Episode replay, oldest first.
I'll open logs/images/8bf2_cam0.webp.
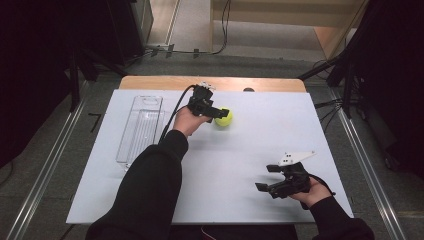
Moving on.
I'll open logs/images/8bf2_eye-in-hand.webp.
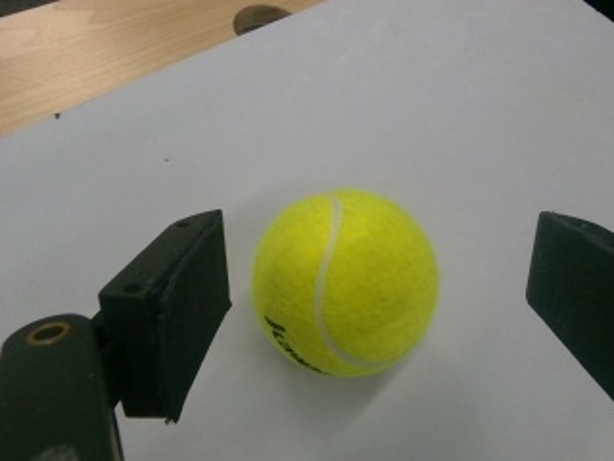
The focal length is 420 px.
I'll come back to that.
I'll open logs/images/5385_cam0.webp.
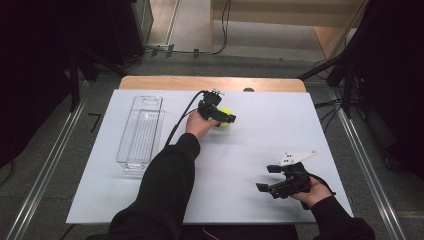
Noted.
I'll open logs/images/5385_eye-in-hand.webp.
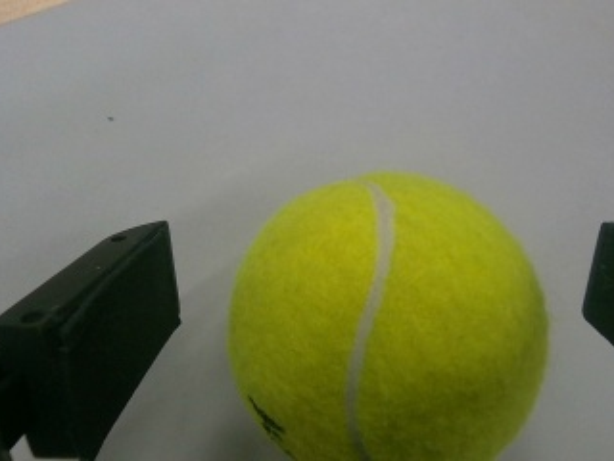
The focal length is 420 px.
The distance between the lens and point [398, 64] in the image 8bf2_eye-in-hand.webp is 0.265 m.
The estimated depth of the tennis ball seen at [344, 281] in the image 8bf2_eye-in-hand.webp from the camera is 0.121 m.
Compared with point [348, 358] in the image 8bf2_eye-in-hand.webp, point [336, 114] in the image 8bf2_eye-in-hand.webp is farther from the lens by 0.107 m.
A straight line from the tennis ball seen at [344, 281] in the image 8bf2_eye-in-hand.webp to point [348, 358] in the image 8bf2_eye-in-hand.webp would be 0.027 m long.
